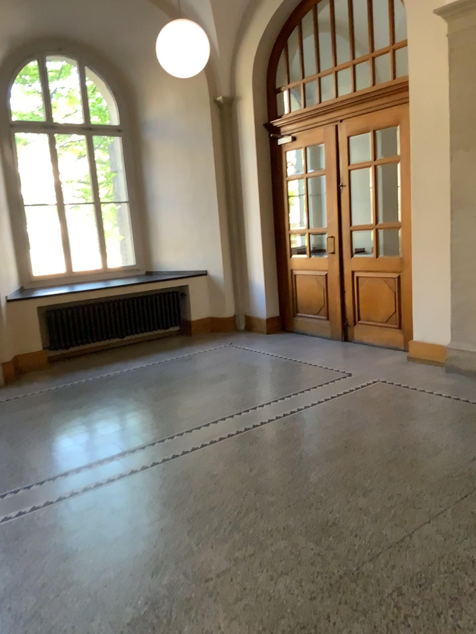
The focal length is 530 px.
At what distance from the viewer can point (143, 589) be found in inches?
92.0

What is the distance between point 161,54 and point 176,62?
150mm

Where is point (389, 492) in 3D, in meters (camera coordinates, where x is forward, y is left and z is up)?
(2.98, -0.86, -1.03)

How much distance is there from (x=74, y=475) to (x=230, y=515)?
1192 mm

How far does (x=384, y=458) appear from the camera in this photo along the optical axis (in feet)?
11.2

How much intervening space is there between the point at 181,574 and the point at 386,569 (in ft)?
3.04

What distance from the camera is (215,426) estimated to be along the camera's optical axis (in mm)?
4188

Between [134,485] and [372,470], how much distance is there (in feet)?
4.85

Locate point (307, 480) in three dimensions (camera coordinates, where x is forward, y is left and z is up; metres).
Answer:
(3.19, -0.43, -1.03)

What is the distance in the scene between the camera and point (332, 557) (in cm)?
245

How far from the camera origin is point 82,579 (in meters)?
2.43

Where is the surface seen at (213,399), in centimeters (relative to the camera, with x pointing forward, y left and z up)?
(482, 22, -81)

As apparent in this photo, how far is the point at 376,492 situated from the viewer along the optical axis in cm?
298

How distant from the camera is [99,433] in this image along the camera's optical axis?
416cm

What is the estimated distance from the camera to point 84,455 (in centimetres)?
377

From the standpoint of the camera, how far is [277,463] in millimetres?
3461
